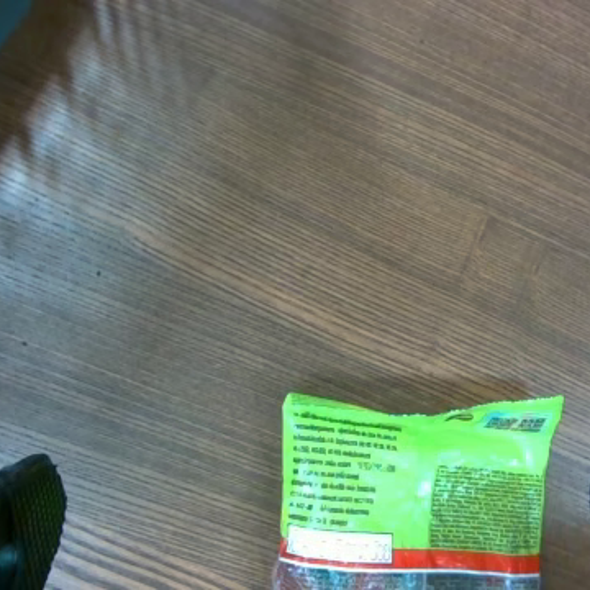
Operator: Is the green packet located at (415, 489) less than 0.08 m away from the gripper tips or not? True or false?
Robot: False.
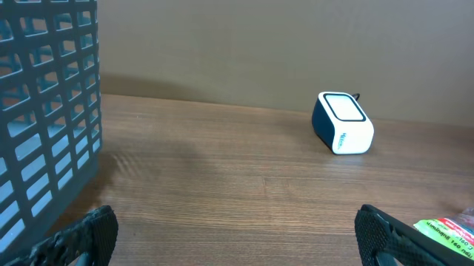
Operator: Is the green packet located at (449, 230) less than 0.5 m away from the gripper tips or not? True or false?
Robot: True.
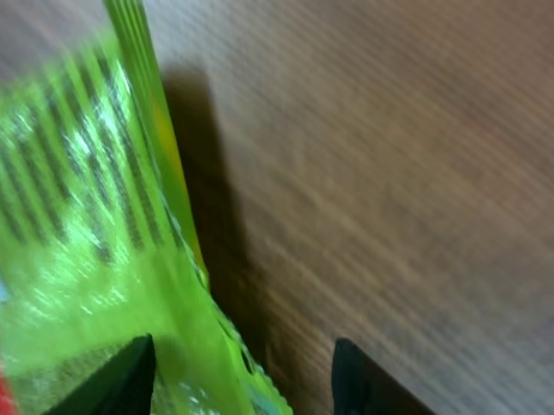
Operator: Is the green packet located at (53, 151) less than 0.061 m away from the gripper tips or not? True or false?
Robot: False.
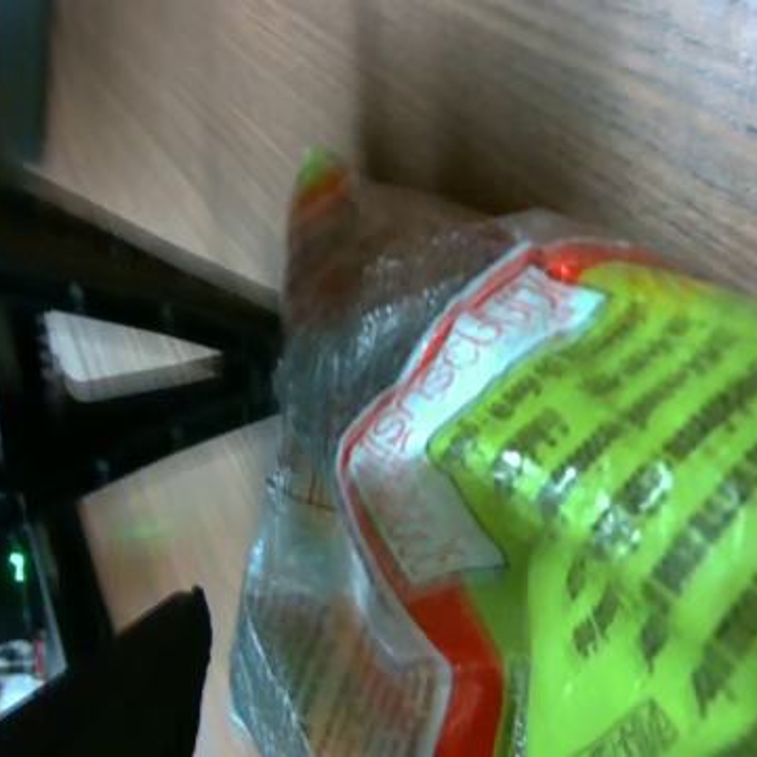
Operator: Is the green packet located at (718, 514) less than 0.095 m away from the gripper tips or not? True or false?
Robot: True.
